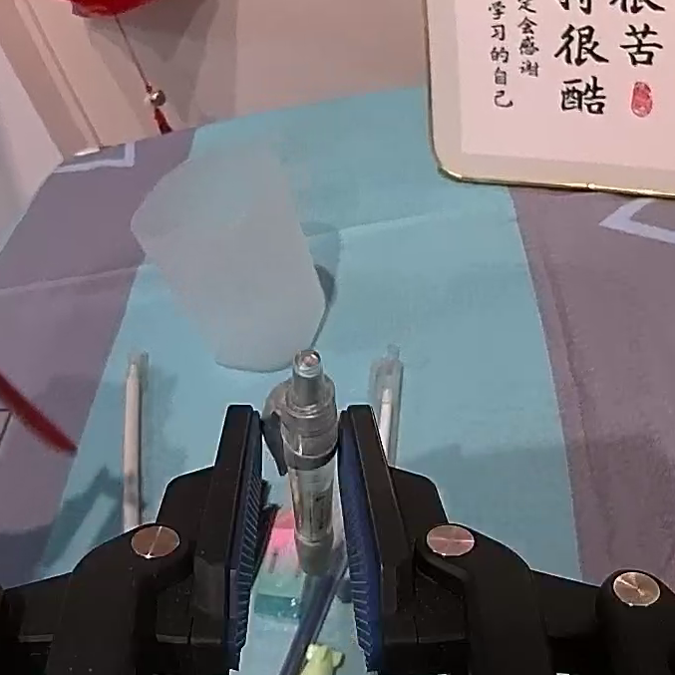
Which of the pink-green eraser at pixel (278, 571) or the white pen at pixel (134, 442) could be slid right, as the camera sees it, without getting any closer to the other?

the pink-green eraser

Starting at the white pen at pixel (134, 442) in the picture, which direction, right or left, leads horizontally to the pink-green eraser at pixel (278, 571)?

right

